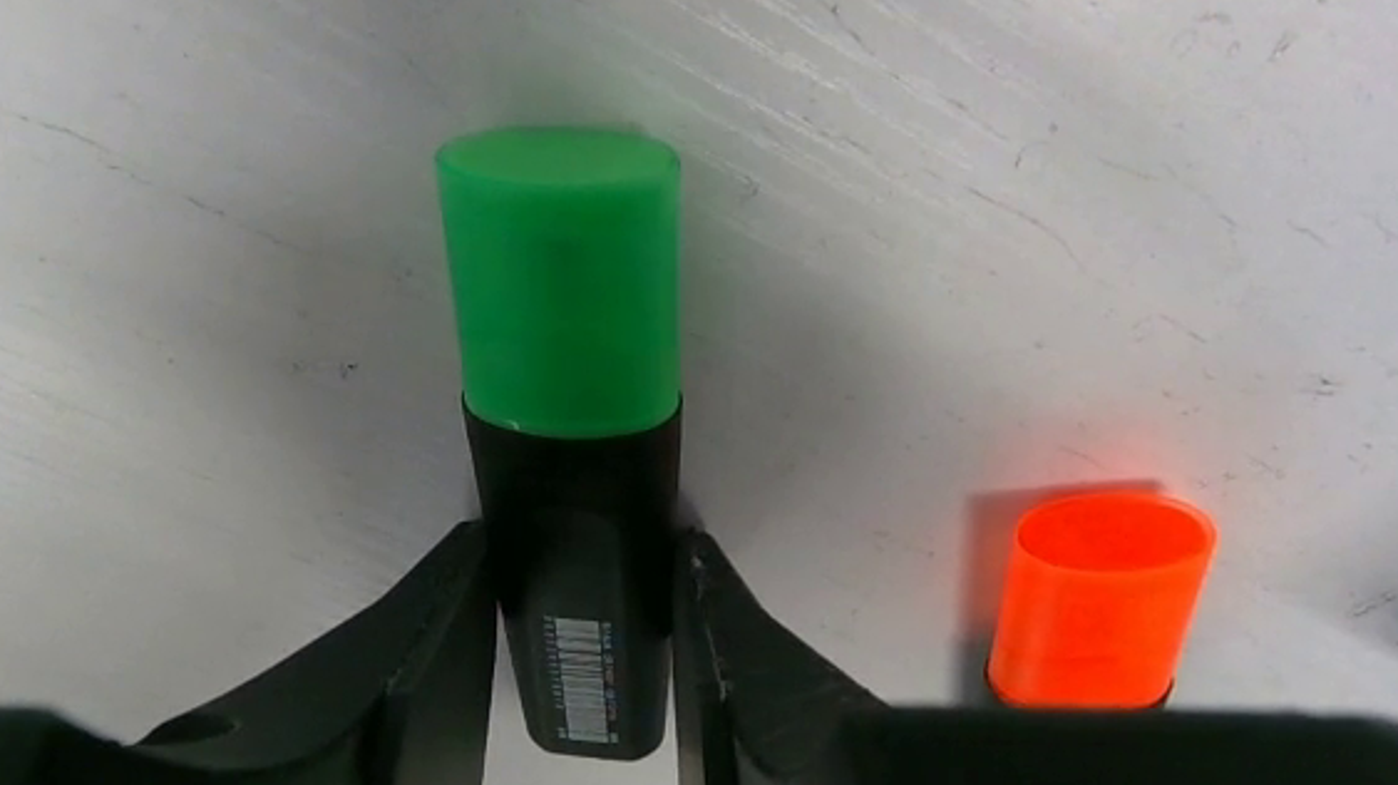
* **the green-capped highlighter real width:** 2.7 cm
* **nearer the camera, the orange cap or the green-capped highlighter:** the green-capped highlighter
